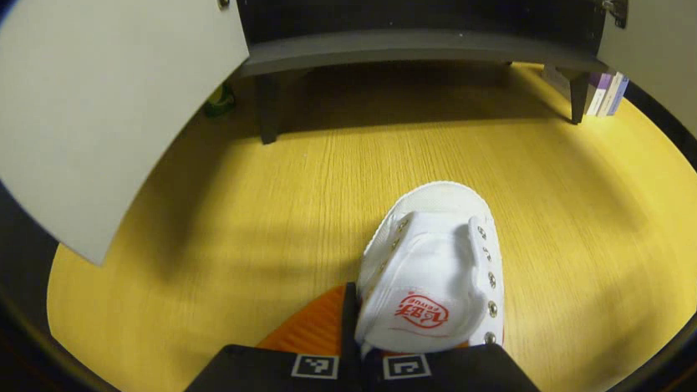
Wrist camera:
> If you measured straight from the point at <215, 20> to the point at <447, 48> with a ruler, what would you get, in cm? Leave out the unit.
21.4
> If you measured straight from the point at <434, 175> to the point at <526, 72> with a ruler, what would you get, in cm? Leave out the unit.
38.8
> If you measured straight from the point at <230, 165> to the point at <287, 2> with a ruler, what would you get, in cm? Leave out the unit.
34.6
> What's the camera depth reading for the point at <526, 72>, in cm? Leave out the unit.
39.3
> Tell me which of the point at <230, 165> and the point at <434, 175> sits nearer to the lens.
point at <434, 175>
